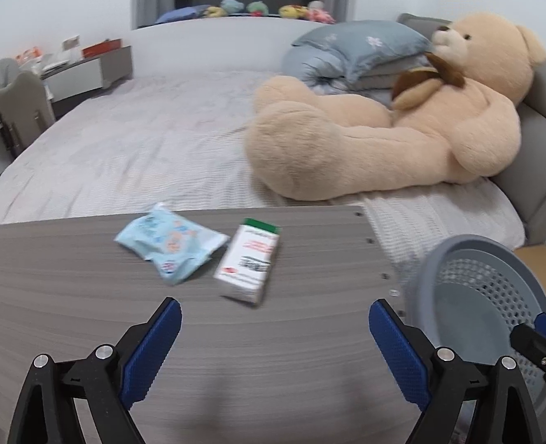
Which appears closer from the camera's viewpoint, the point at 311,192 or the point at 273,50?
the point at 311,192

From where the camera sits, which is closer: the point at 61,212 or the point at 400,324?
the point at 400,324

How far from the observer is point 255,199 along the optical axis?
481mm

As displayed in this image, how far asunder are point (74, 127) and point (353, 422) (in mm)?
1223

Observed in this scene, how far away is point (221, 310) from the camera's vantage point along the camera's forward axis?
21.2cm

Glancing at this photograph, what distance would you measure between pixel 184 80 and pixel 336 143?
1.236 meters

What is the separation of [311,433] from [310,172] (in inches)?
13.53

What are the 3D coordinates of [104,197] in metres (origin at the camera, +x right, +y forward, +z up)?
(-0.369, 0.463, 0.058)

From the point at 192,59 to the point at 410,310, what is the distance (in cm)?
175.2

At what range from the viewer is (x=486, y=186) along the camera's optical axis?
632 millimetres

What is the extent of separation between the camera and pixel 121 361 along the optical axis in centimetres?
6.2

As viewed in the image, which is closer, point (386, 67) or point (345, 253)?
point (345, 253)

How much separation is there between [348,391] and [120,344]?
6.86 inches

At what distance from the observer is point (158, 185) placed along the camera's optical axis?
0.500 m

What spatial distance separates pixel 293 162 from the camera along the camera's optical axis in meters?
0.377

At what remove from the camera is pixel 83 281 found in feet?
0.702

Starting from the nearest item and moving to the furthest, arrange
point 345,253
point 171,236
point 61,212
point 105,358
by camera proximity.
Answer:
point 105,358 < point 171,236 < point 345,253 < point 61,212

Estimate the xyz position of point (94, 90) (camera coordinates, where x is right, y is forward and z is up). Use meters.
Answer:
(-1.061, 1.073, 0.793)

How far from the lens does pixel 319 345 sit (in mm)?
193

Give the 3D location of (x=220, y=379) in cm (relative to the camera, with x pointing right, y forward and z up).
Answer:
(-4.1, 16.7, -12.3)

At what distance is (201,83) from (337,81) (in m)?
0.691

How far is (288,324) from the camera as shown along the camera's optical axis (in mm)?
207

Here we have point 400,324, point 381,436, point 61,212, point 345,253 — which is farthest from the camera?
point 61,212
